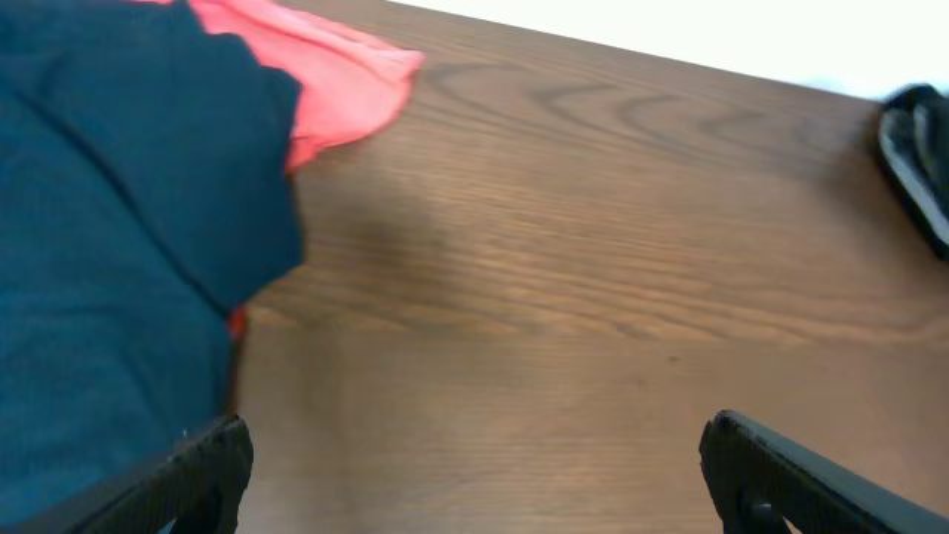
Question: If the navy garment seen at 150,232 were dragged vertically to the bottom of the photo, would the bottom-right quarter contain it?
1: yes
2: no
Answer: 2

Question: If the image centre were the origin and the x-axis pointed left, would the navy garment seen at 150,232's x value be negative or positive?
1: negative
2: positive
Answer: 2

